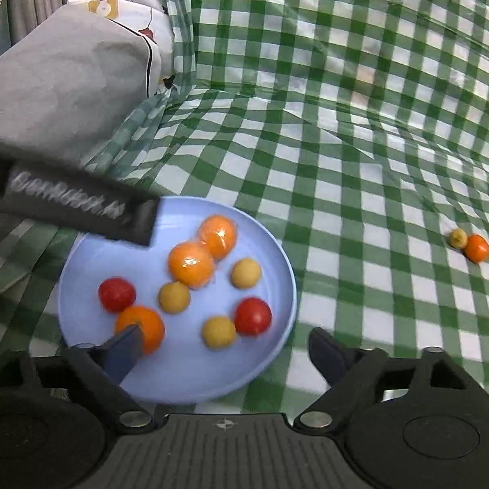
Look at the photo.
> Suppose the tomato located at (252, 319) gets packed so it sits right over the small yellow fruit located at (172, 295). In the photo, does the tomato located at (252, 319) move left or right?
Left
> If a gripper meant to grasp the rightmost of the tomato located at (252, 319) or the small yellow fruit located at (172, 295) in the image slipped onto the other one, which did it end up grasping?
The small yellow fruit
